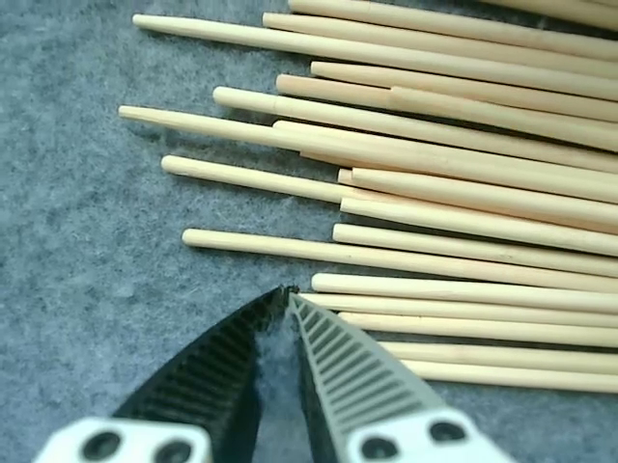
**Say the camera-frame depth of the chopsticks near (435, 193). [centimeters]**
13.0 cm

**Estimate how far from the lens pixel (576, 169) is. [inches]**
4.9 in

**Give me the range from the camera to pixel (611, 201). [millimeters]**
125 mm

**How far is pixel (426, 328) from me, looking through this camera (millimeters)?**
134 mm

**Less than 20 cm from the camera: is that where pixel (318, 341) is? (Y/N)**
Y

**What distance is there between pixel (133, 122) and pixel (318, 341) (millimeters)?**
96 mm

